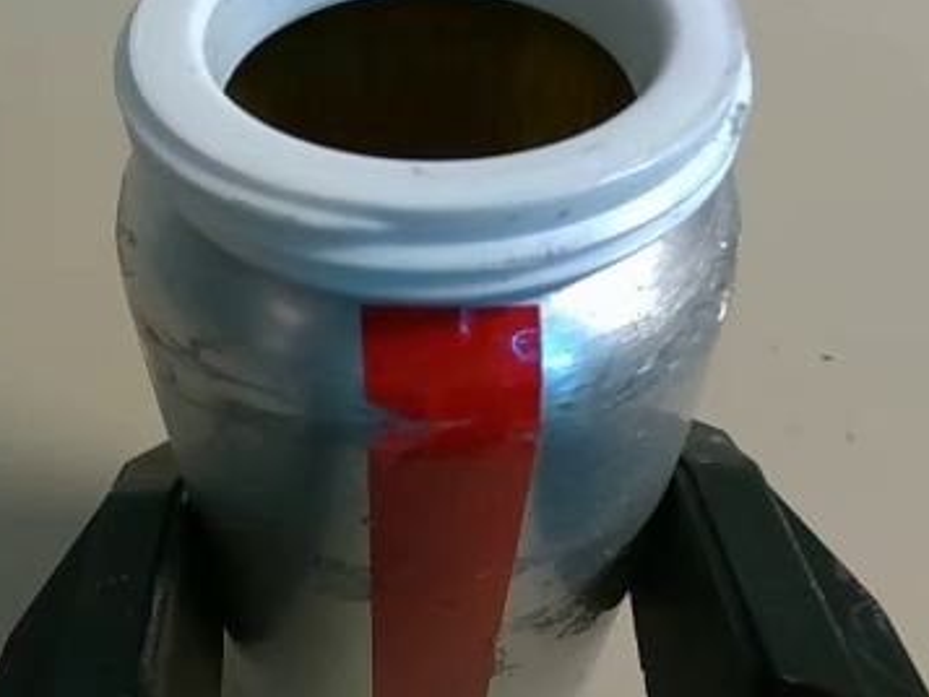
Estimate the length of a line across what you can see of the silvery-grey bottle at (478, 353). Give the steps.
Actual span: about 4.4 cm
Edge pixels: (144, 353), (709, 353)
Span in the image = 709 - 144 = 565 px
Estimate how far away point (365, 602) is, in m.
0.09
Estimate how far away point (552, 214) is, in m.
0.07
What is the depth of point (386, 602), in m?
0.09
